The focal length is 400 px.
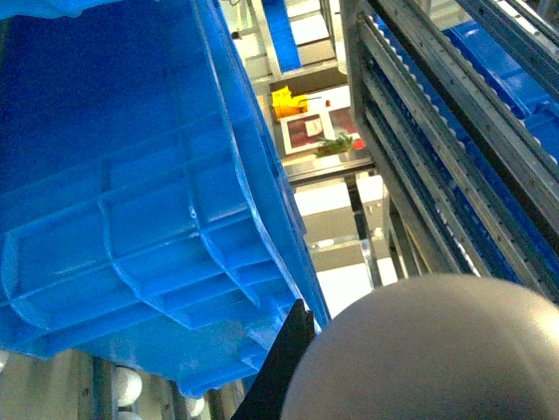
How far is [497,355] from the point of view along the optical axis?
0.062 m

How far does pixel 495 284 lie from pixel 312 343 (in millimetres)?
37

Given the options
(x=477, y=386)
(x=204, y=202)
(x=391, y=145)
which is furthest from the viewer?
(x=391, y=145)

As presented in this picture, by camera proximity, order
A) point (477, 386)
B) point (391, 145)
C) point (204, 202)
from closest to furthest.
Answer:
point (477, 386) → point (204, 202) → point (391, 145)

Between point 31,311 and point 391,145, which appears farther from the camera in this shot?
point 391,145

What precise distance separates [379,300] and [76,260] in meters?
0.180

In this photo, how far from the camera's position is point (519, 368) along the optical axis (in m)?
0.060

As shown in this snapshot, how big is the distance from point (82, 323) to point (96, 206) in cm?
7.4

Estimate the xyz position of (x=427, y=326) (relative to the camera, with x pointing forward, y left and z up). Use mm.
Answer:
(69, -26, -21)

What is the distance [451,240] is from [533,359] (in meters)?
0.906

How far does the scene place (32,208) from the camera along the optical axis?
0.221 metres

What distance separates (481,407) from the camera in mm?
58

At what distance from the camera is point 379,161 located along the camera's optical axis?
103.4cm

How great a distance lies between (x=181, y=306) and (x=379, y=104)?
85.2 centimetres

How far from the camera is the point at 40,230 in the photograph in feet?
0.717

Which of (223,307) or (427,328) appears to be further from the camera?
(223,307)

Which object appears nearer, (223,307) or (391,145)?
(223,307)

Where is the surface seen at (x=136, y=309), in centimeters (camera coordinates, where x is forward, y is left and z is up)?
(23.9, 8.4, -5.9)

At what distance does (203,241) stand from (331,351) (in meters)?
0.136

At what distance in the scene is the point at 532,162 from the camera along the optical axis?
495 millimetres

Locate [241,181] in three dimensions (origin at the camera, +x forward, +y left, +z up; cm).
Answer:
(20.5, 1.9, 1.4)

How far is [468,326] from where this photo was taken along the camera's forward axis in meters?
0.067

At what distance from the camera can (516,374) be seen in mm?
60
